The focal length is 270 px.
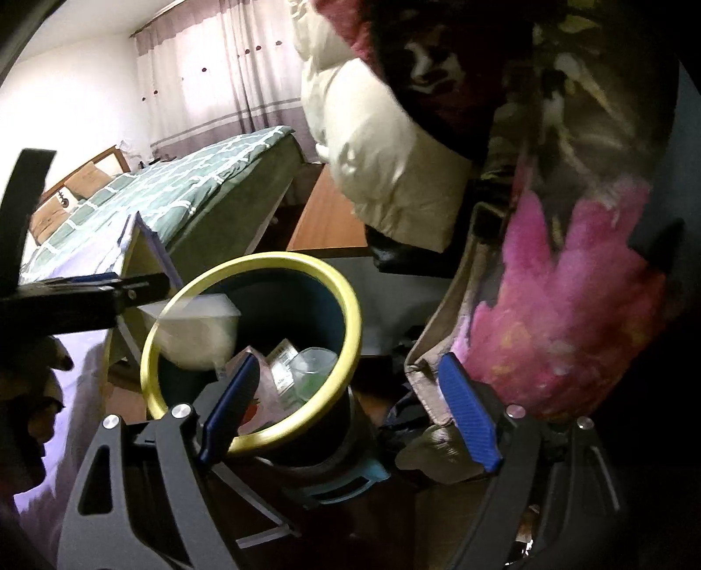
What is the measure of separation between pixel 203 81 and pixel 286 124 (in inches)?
46.98

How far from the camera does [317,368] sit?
29.5 centimetres

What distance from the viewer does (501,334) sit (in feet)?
0.29

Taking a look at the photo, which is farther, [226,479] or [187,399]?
[226,479]

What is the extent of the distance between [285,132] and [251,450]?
6.570 feet

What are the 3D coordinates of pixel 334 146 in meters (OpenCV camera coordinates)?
(-0.009, -0.092, 0.160)

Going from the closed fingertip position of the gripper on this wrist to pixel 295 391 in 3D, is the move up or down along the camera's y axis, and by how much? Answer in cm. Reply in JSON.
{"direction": "down", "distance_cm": 9.4}

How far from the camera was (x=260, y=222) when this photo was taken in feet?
4.33

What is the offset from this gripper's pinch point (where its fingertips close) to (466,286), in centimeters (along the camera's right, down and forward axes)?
(7.5, -3.7, 3.2)

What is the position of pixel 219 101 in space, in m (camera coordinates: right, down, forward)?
(-1.408, -2.043, 2.193)

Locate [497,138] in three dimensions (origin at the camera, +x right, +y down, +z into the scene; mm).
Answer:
(60, -60, 84)

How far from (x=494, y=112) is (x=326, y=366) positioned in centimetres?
27.8

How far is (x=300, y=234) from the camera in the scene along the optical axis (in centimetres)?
58.7

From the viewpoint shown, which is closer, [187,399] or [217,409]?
[217,409]

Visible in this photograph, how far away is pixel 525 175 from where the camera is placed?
0.07 metres

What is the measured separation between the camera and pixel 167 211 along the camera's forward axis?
2.681 feet

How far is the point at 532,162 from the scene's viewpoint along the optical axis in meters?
0.07

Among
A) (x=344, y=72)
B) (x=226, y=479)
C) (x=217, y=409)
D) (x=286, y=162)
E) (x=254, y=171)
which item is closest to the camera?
(x=217, y=409)

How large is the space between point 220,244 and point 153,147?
2.96 meters

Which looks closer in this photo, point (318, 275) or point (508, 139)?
point (508, 139)

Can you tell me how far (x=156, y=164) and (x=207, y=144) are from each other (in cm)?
67.9

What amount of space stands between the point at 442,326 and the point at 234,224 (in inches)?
43.47

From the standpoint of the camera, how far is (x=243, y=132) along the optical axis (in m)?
2.45

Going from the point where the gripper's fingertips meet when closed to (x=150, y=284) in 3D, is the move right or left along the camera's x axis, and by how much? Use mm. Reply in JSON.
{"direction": "left", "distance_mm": 133}

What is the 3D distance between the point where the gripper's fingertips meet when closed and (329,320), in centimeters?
17.6

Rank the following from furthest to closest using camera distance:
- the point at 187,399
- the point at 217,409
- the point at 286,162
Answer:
the point at 286,162
the point at 187,399
the point at 217,409

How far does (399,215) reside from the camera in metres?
0.17
